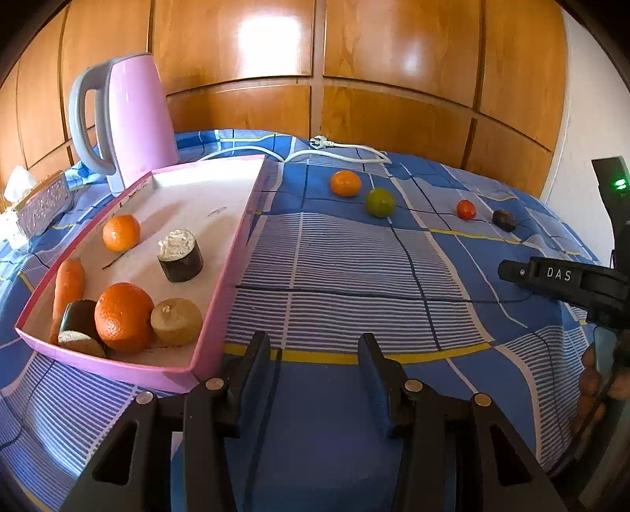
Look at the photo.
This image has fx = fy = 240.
true distance the pink tray located at [236, 244] to the tan fruit located at [176, 320] (cm): 6.3
lens-to-tan fruit located at [176, 320] distance (cm): 10.6
line length the dark brown fruit located at [504, 219] to the red tomato located at [466, 209] (cm): 7.4
straight-line distance the point at [130, 149] to the point at [344, 103] (cm): 41.7
distance the point at [376, 437] to the point at [359, 417] (cm): 1.3
more remote of the pink tray located at [236, 244] and the red tomato located at [466, 209]: red tomato
the dark brown fruit located at [504, 219] depth (cm): 26.3
